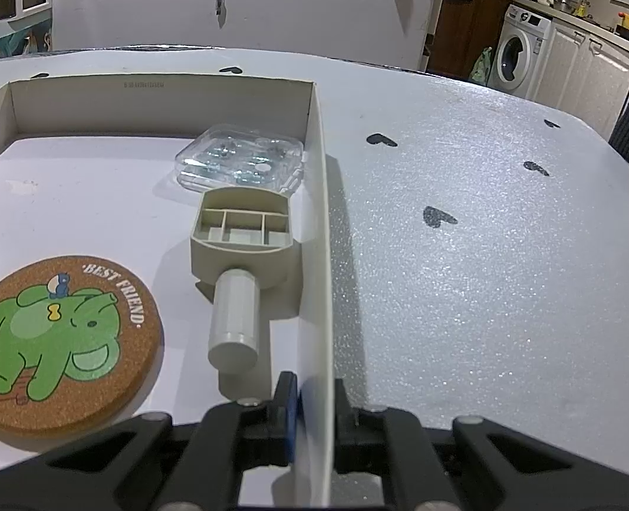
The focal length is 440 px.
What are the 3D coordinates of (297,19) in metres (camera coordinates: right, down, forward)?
(-0.046, -0.674, 1.120)

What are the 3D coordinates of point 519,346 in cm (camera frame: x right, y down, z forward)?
(10.8, 4.6, 20.8)

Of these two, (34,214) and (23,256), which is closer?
(23,256)

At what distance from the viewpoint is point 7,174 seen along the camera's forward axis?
10.65 inches

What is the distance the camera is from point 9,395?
13.7 cm

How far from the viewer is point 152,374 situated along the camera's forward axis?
0.167 meters

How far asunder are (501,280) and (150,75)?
11.66 inches

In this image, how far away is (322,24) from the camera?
1.129 m

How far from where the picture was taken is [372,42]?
1.160 metres

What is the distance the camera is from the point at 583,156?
0.454 meters

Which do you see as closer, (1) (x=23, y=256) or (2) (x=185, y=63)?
(1) (x=23, y=256)

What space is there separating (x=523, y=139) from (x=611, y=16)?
2723 mm

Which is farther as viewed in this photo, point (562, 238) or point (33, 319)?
point (562, 238)

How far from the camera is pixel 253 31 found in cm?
113.8

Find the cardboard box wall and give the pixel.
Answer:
[323, 283]

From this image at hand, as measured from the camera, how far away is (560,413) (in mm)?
177

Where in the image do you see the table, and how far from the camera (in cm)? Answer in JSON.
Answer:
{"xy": [509, 236], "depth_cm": 28.8}

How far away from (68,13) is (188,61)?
0.953 m

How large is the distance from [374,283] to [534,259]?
4.81 inches
